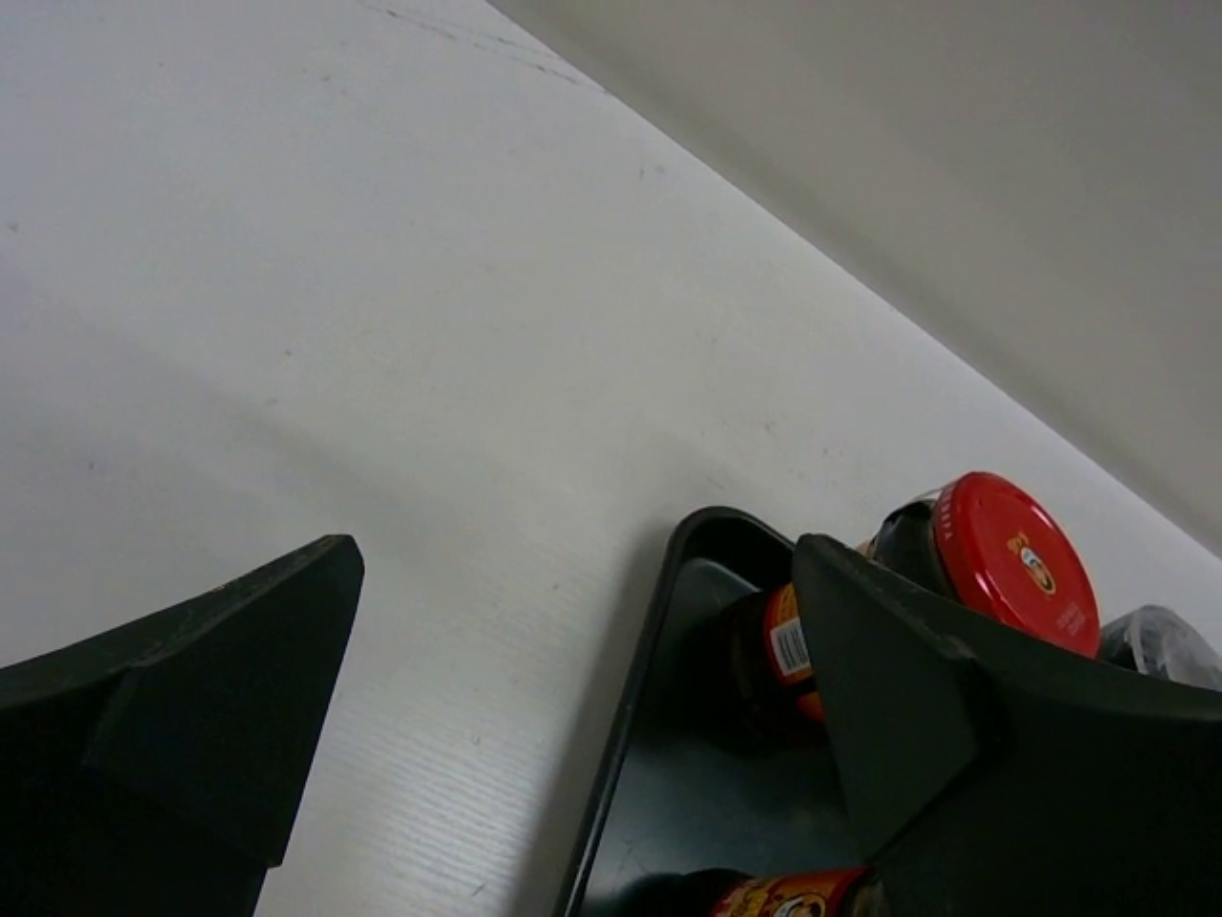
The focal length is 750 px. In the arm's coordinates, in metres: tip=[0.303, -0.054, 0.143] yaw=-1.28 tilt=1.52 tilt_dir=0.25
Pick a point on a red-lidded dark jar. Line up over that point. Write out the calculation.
Red-lidded dark jar: pixel (978, 543)
Going straight down, the gripper lands at: (374, 723)
Error right in the picture ≈ 0.132 m
Error up in the picture ≈ 0.036 m
Picture right, in the arm's axes = (cos(yaw), sin(yaw)) = (cos(-1.28), sin(-1.28)) = (0.287, -0.958)
Picture up, in the arm's axes = (-sin(yaw), cos(yaw)) = (0.958, 0.287)
Move = error right * picture right + error up * picture up = 0.132 * (0.287, -0.958) + 0.036 * (0.958, 0.287) = (0.072, -0.116) m
New position = tip + move = (0.303, -0.054) + (0.072, -0.116) = (0.375, -0.170) m
Length of the move = sqrt(0.072^2 + (-0.116)^2) = 0.137 m
Lined up before moving (within 0.02 m)? 0.137 >= 0.02, so no
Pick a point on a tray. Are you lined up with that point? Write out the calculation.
Tray: pixel (680, 803)
Going straight down, the gripper lands at: (374, 723)
Error right in the picture ≈ 0.120 m
Error up in the picture ≈ -0.012 m
Picture right, in the arm's axes = (cos(yaw), sin(yaw)) = (cos(-1.28), sin(-1.28)) = (0.287, -0.958)
Picture up, in the arm's axes = (-sin(yaw), cos(yaw)) = (0.958, 0.287)
Move = error right * picture right + error up * picture up = 0.120 * (0.287, -0.958) + (-0.012) * (0.958, 0.287) = (0.023, -0.118) m
New position = tip + move = (0.303, -0.054) + (0.023, -0.118) = (0.326, -0.172) m
Length of the move = sqrt(0.023^2 + (-0.118)^2) = 0.120 m
Lined up (within 0.02 m)? 0.120 >= 0.02, so no
